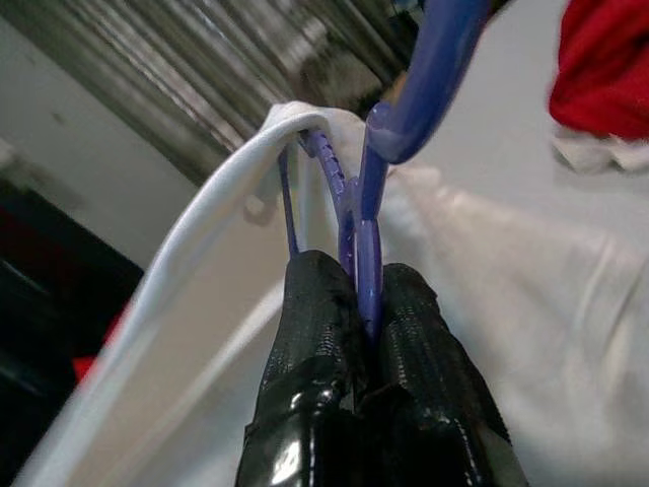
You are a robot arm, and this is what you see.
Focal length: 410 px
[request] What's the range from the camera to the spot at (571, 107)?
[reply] 30.7 cm.
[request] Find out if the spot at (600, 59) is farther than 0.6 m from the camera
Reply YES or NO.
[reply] NO.
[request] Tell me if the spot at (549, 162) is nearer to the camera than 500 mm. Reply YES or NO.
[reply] YES.
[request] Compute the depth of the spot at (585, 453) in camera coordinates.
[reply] 18.8 cm.
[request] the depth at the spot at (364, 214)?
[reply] 8.1 cm.
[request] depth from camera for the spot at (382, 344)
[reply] 7.0 cm.
